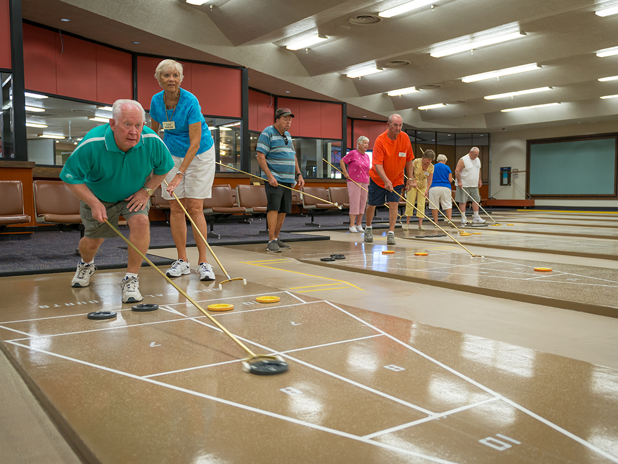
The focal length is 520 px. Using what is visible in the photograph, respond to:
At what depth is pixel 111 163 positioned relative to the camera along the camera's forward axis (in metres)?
3.03

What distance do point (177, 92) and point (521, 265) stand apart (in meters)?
3.25

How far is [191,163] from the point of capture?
3983 millimetres

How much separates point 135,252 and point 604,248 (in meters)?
5.24

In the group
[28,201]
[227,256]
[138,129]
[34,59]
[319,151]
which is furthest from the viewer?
[319,151]

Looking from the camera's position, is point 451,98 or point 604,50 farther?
point 451,98

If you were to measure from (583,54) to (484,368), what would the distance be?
42.8 ft

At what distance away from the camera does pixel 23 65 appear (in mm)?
7215

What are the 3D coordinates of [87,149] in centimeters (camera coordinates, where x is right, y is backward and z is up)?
(-127, -293, 47)

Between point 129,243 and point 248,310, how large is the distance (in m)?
0.84

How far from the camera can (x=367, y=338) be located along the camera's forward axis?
2308 millimetres

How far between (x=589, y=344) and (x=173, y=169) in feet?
9.92

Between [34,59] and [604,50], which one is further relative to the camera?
[604,50]

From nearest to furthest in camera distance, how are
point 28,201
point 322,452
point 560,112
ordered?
point 322,452 → point 28,201 → point 560,112

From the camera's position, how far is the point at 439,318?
2.75m

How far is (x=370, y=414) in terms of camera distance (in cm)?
150

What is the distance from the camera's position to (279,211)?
5.72 meters

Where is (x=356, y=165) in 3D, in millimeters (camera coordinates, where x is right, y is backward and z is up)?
(817, -8983, 1145)

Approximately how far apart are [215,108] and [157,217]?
2914 millimetres

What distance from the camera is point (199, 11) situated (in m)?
10.5

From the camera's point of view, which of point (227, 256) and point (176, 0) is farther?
point (176, 0)

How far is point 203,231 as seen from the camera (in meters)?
4.22

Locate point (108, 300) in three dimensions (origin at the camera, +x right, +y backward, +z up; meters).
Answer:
(-1.21, -3.09, -0.42)
